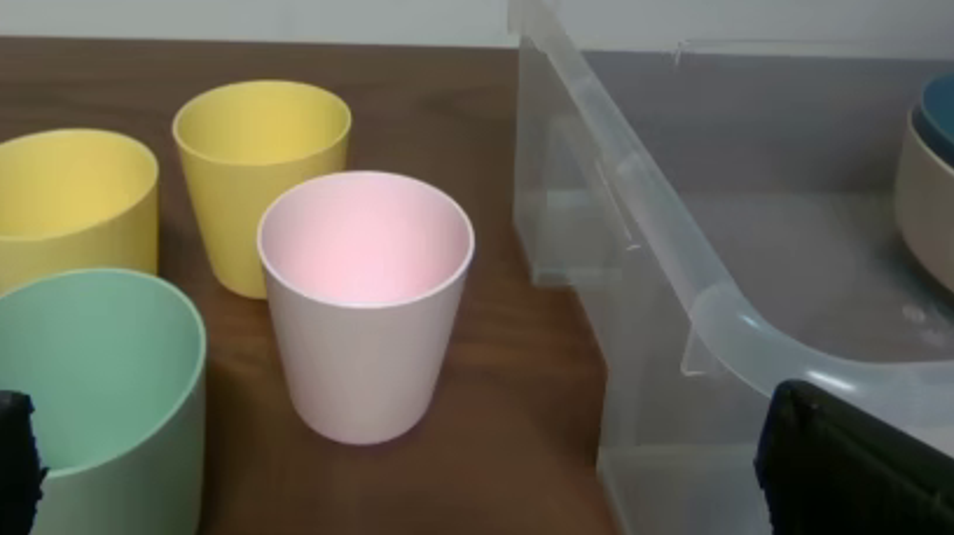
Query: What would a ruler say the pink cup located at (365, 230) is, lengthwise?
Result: 9.9 cm
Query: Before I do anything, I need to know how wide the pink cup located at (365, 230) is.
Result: 6.5 cm
